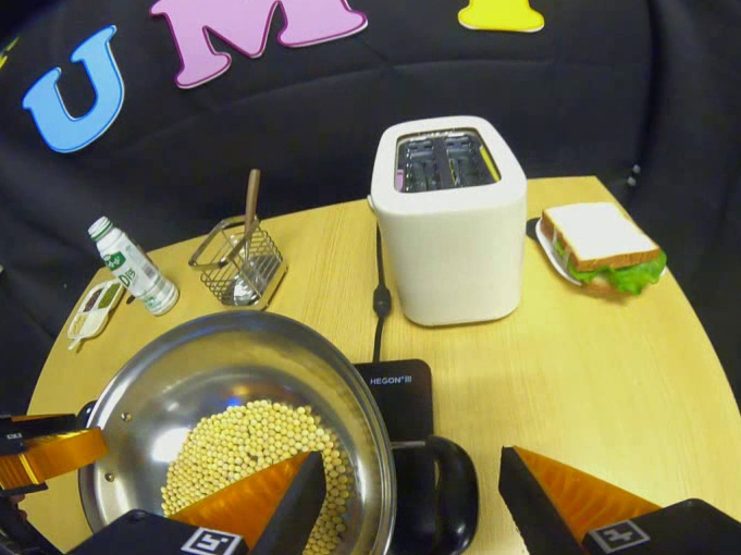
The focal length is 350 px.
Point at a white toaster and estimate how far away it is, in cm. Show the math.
Pixel: (451, 222)
Edges: (379, 229), (527, 212)
Size in the image = sqrt((527 - 379)^2 + (229 - 212)^2) = 149 px
True size ≈ 11.1 cm
Depth = focal length * true size / size in the image = 350 * 11.1 / 149 = 26.1 cm
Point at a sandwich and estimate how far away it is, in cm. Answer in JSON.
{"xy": [604, 250], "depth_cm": 30.2}
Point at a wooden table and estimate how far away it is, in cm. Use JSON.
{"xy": [634, 385], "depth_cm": 26.3}
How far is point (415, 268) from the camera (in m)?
0.282
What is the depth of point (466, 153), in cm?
28.3
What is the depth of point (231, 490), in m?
0.100
